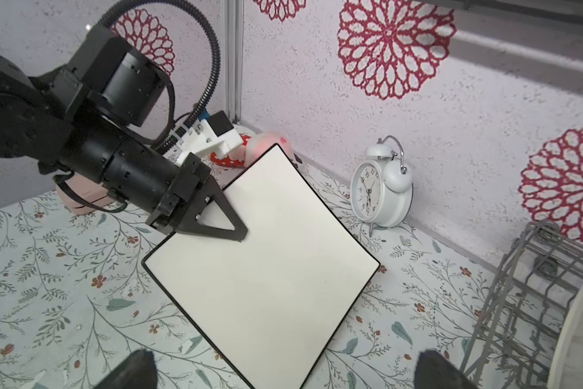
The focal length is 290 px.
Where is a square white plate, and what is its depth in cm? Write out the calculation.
Location: (265, 293)
Endpoints: (209, 341), (342, 226)
Span in pixels = √((342 − 209)² + (341 − 226)²) = 176 px
Physical span ≈ 21.7 cm
Distance = focal length × physical span ÷ span in pixels = 290 × 21.7 ÷ 176 = 35.8 cm
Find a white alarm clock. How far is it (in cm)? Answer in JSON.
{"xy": [381, 184], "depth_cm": 46.8}
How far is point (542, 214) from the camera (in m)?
0.467
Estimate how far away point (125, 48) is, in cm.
25.3
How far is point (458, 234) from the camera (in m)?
0.561
